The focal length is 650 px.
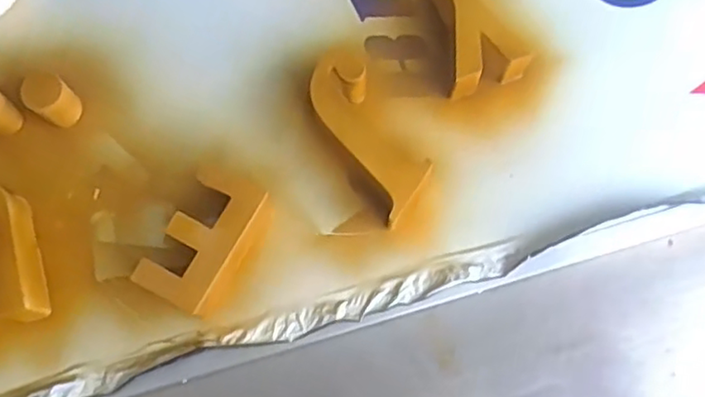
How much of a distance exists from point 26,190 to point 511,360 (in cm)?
43.0

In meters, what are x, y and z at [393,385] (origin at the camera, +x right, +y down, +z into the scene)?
(0.033, 0.150, 0.521)

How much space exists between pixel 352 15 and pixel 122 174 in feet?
0.806

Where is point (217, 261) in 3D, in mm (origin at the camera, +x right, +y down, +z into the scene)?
(-102, 48, 489)

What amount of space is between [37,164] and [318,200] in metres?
0.252

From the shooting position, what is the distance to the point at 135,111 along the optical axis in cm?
57.8

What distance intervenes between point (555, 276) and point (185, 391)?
313 mm

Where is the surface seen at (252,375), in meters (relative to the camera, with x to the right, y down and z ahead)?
(-0.078, 0.139, 0.510)

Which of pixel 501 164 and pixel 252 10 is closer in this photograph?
pixel 501 164

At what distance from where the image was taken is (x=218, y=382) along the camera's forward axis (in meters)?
0.510

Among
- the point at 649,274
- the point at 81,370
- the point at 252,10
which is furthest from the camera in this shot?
the point at 252,10

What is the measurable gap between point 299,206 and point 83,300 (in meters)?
0.189

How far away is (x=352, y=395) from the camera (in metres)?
0.517

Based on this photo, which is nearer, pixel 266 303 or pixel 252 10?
pixel 266 303

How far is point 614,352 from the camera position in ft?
1.770

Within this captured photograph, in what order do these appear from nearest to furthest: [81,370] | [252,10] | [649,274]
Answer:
1. [81,370]
2. [649,274]
3. [252,10]

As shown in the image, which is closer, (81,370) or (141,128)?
(81,370)

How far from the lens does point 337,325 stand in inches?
20.34

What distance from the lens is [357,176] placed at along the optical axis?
1.798 ft

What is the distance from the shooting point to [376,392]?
520 millimetres

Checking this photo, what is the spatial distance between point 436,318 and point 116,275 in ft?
0.862

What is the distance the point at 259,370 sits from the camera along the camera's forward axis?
1.673 feet

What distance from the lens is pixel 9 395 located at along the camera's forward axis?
1.631 ft
